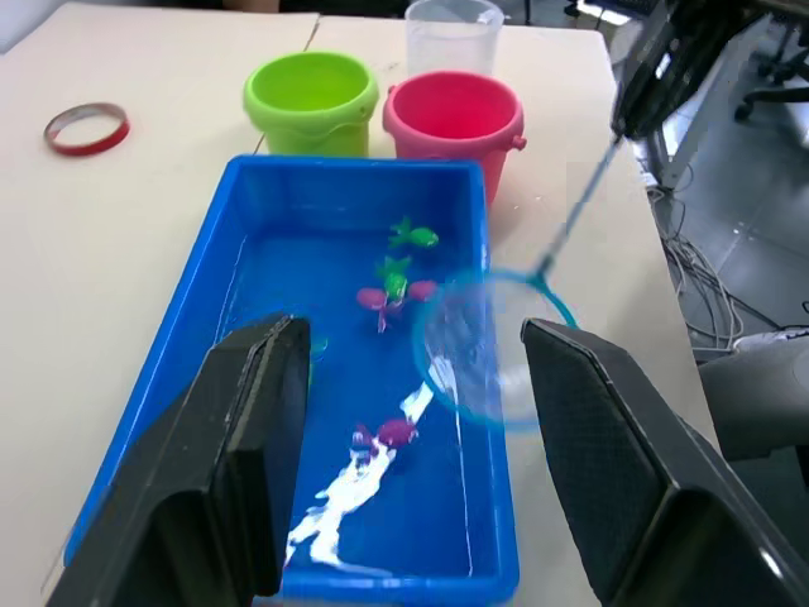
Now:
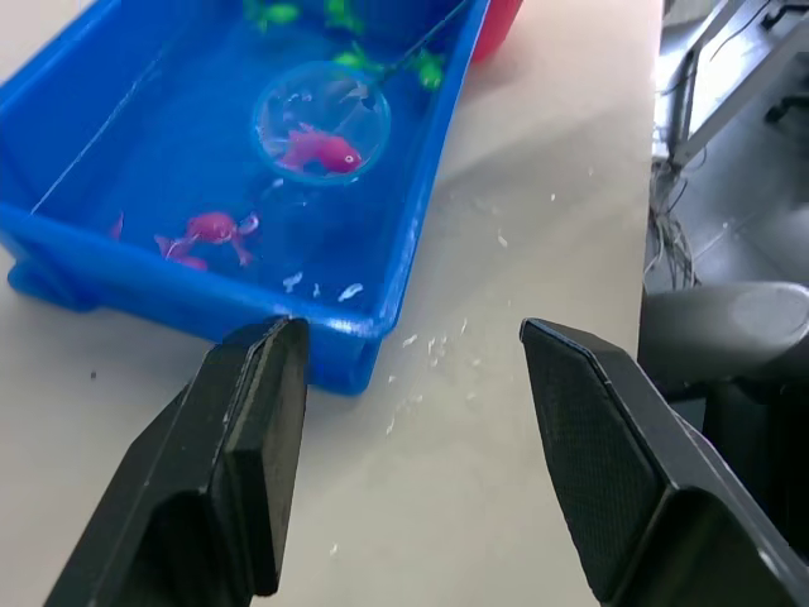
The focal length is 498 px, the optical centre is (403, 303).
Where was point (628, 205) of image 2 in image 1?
[657, 309]
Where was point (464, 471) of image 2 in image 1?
out of view
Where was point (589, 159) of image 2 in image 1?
[605, 273]
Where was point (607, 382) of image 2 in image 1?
on the gripper
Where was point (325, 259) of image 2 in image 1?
[403, 472]
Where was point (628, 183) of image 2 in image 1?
[649, 286]
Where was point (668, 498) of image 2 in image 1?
on the gripper
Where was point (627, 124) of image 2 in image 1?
[627, 224]
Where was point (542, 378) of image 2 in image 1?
on the gripper
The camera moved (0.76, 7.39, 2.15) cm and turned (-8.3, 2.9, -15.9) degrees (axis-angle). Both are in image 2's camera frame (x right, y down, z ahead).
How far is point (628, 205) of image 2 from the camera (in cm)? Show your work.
Same point in image 1: (657, 309)
Lens distortion: small
With the camera's turn undone = (657, 309) rotated by (8.3, -2.9, 15.9) degrees = (625, 303)
Parallax in y = 303 - 205 = 98 px
Pixels from centre = 303 - 303 = 0 px
Depth = (focal length · move down - pixels from centre · move ahead) / parallax = (498 · 7.39 - 0 · 2.15) / 98 = (3680.22 - 0) / 98 = 3680.22 / 98 = 37.6 cm
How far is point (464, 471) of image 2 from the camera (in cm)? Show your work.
Same point in image 1: out of view, so can't triangulate
Estimated depth ≈ 24.3 cm
